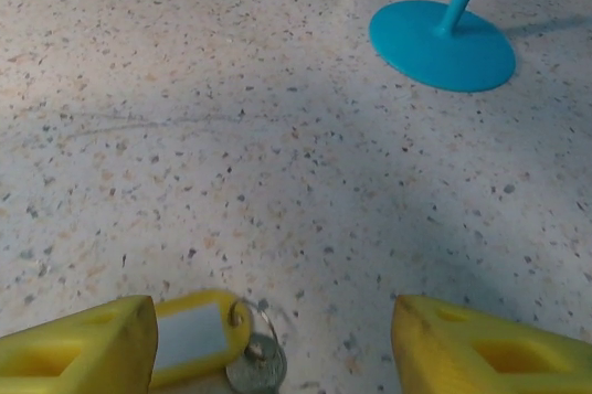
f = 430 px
range to the keys seen at (257, 371) from gripper tips: 3.4 centimeters.
